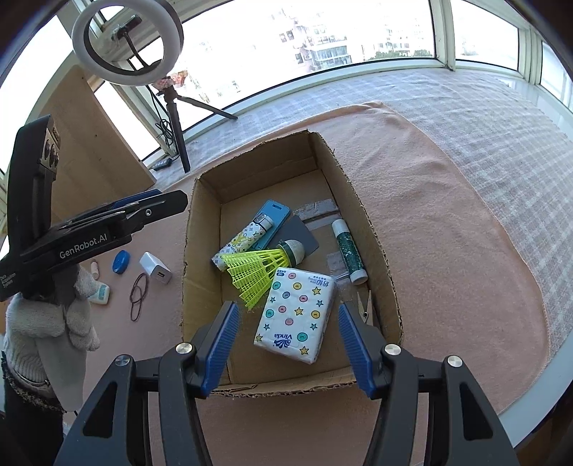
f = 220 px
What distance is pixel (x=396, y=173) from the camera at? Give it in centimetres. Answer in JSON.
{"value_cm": 25.5}
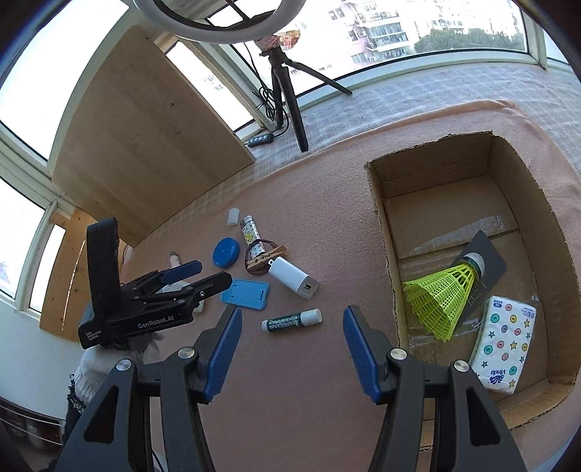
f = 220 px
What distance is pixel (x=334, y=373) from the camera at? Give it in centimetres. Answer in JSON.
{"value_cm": 20.5}
